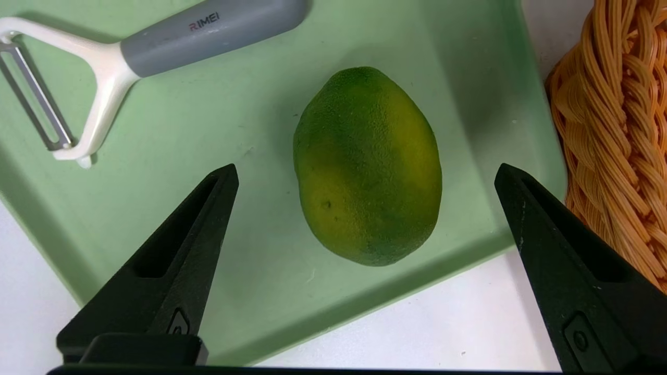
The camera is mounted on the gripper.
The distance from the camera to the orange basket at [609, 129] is 110 millimeters.
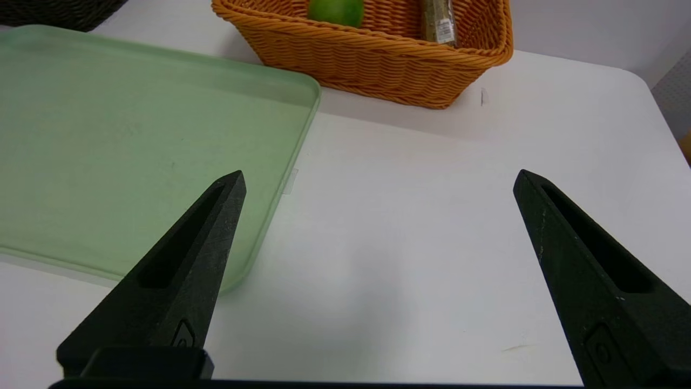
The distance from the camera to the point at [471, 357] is 237 millimeters.
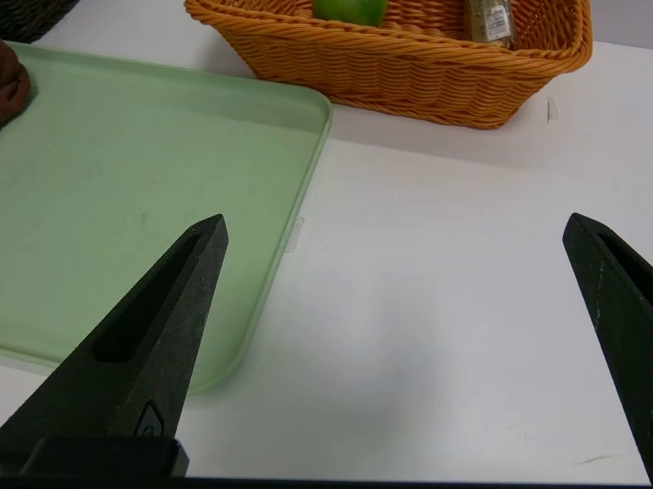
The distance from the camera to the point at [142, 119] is 385 millimeters.
